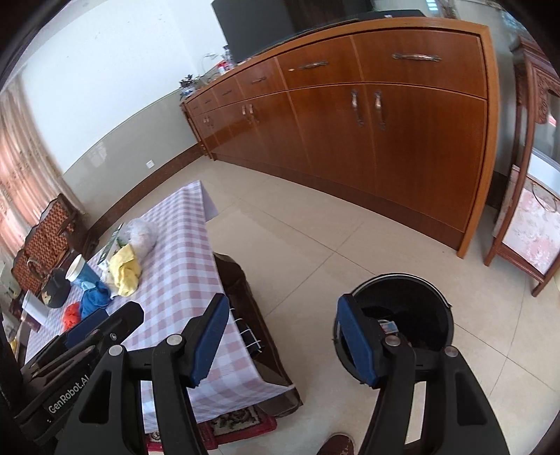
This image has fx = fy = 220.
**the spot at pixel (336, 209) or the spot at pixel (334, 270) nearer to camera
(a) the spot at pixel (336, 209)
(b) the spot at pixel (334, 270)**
(b)

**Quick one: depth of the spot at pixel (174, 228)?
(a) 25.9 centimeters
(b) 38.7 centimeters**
(b)

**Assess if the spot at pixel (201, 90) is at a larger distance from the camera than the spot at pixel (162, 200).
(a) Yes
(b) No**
(b)

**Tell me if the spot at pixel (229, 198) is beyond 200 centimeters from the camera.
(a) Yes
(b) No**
(b)

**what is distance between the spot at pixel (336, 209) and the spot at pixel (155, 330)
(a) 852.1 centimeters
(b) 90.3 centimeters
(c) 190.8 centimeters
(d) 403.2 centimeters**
(b)

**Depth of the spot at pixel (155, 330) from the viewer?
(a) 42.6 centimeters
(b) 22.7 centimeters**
(b)

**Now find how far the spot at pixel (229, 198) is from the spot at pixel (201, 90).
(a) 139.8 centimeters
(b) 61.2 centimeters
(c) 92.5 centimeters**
(c)

